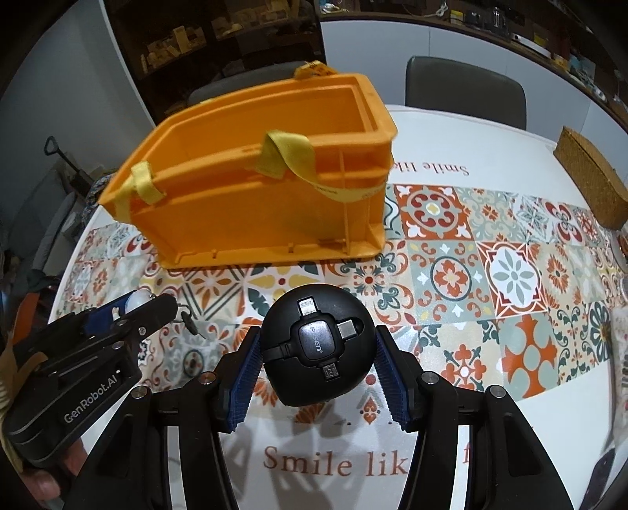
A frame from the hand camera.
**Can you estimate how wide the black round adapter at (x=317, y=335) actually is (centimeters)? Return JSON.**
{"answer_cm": 5}

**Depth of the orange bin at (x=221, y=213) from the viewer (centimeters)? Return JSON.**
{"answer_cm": 20}

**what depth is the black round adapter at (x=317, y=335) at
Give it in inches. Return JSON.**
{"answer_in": 4}

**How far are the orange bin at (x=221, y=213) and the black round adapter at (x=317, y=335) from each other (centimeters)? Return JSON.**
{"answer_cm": 16}

